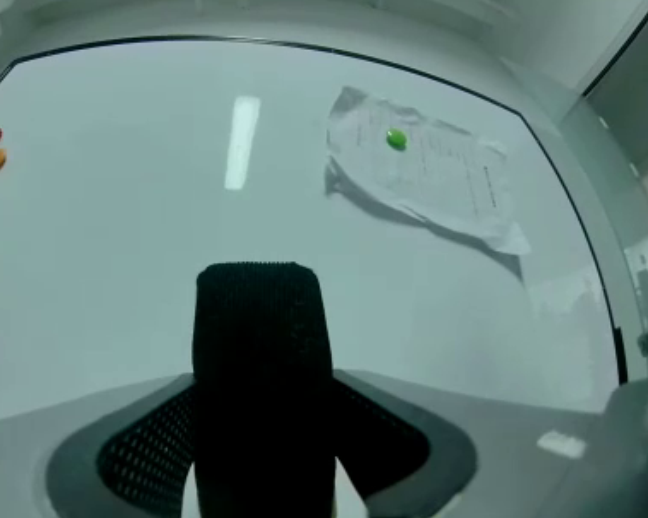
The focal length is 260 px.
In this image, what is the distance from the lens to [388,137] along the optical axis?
336mm

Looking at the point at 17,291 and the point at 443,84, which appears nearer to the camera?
the point at 17,291

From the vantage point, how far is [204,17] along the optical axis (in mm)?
366

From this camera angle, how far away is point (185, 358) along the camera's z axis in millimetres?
167

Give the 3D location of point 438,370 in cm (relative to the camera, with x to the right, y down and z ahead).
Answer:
(11.2, 10.4, 23.8)

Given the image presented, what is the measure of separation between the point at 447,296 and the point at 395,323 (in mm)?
74

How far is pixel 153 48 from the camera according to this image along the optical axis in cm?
28.5

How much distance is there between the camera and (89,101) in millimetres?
214

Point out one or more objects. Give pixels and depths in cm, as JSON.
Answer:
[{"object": "green magnet", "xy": [395, 137], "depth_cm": 33.7}]

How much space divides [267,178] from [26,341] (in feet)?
0.897

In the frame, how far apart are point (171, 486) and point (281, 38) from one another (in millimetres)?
592

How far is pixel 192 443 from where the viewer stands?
0.085 meters

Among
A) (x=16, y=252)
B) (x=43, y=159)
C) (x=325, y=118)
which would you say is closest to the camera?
(x=16, y=252)

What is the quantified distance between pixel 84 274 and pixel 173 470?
0.183 metres

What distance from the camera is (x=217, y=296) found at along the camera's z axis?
99 mm

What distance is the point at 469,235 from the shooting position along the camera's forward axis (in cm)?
31.5

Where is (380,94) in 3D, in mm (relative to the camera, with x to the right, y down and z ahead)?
(102, -263, 386)

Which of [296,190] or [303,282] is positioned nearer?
[303,282]
